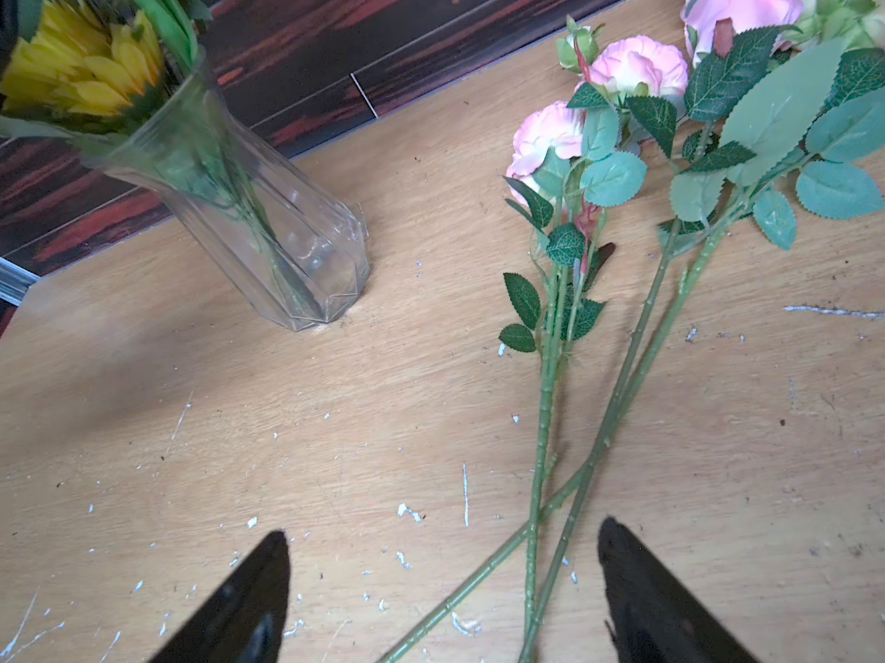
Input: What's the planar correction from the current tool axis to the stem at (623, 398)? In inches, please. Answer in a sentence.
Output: Aligning the claw with the stem at (623, 398) in the gripper frame takes 4.1 inches right and 2.2 inches down.
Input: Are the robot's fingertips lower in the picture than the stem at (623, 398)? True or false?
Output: True.
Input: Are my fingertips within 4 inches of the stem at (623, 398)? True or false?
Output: False
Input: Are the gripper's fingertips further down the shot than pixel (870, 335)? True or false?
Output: True.
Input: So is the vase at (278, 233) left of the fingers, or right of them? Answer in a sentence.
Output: To reach the vase, the hand has to go left.
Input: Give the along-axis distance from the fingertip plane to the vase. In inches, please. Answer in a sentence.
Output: To be level with the vase, the gripper must still advance 9.1 inches.
